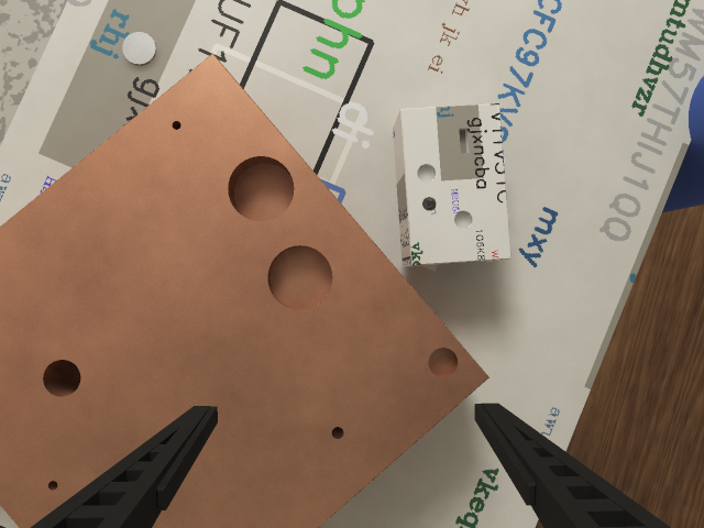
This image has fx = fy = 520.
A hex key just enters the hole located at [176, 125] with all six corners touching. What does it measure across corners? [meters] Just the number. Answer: 0.004
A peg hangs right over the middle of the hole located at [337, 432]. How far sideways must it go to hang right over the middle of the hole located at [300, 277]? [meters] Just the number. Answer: 0.078
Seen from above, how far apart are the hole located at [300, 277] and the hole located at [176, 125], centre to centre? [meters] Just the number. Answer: 0.097
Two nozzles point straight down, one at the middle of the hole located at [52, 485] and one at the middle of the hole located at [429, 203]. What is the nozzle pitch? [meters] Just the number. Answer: 0.232
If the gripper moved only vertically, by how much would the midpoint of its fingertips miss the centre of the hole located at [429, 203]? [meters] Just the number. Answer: 0.089
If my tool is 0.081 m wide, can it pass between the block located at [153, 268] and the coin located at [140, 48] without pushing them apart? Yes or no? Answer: no
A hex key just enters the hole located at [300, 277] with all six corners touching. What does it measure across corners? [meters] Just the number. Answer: 0.032
